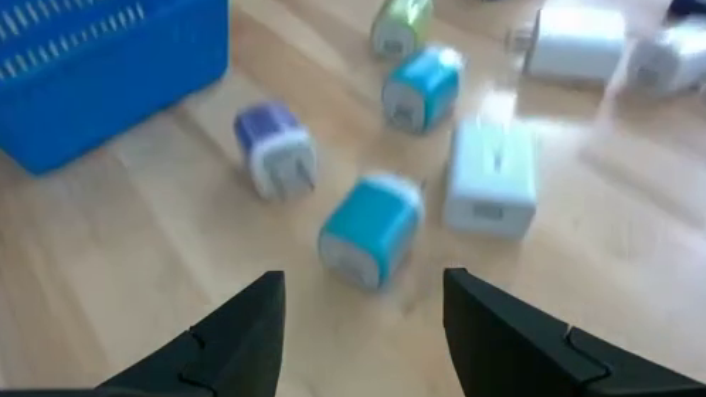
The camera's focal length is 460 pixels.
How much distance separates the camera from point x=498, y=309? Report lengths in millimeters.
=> 82 millimeters.
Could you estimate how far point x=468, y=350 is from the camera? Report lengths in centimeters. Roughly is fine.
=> 9 centimeters.
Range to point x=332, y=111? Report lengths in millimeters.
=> 262 millimeters.
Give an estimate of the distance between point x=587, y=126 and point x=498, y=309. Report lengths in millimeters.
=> 199 millimeters.
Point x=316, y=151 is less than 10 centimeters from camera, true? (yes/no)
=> No.
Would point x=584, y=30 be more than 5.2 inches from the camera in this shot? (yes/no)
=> Yes.
